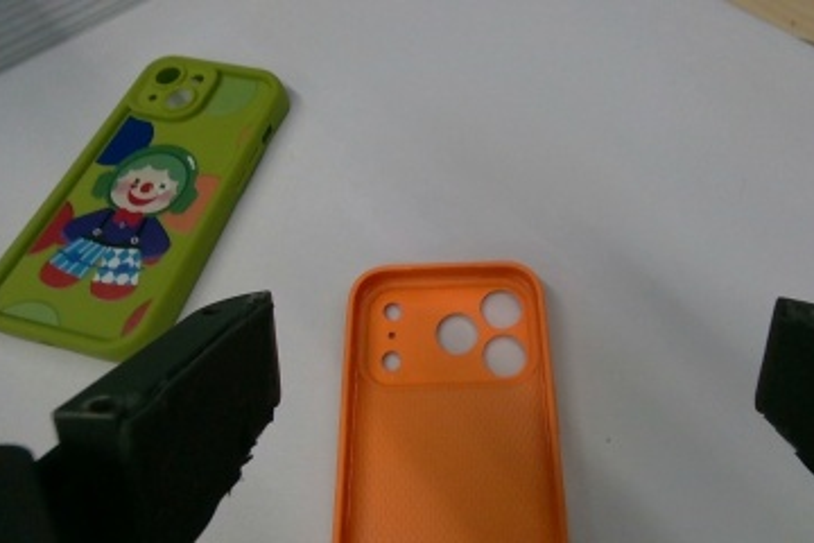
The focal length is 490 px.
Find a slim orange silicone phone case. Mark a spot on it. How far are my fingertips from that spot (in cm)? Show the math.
Where the fingertips would meet: pixel (506, 300), depth ≈ 11.2 cm
Slim orange silicone phone case: pixel (448, 455), depth ≈ 17.1 cm
Forward = object depth - fingertip depth = 17.1 - 11.2 = 5.9 cm
Right of the fingertips ≈ -1.5 cm
Down from the fingertips ≈ 5.8 cm
Straight-line distance = √(forward² + right² + down²) = √(5.9² + (-1.5)² + 5.8²) = 8.4 cm
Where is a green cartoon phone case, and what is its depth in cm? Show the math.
Pixel: (93, 277)
Edge pixels: (47, 343), (254, 71)
Apparent size = √((254 - 47)² + (343 - 71)²) = 342 px
Physical size ≈ 14.9 cm
Distance from the camera = focal length × physical size / apparent size = 490 × 14.9 / 342 = 21.3 cm
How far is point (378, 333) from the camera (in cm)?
19.2
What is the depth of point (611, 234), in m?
0.21
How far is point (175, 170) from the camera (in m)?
0.22
